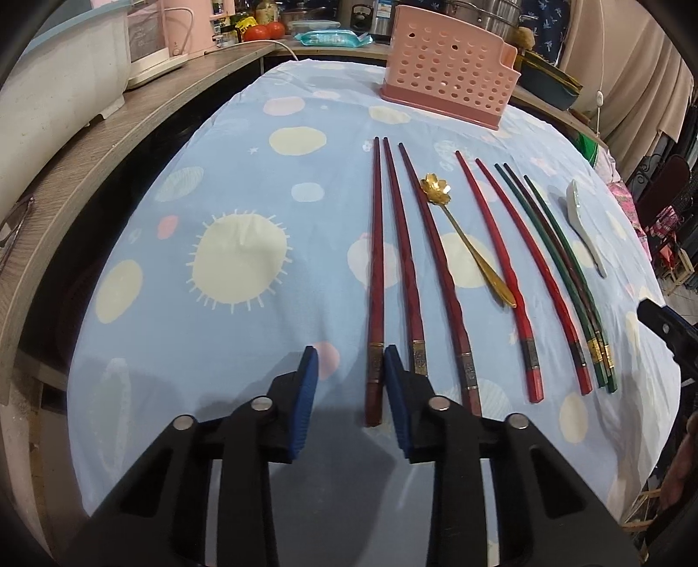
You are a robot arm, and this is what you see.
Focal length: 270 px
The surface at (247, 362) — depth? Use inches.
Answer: Estimated at 4.7 in.
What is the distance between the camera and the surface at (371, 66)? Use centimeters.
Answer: The depth is 41.4 cm.
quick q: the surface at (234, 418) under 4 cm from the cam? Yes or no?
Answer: no
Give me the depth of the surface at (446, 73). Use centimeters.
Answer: The camera is 25.1 cm from the surface at (446, 73).
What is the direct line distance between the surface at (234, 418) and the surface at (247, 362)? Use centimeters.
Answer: They're about 5.3 cm apart.
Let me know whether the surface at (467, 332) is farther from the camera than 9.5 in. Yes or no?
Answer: no
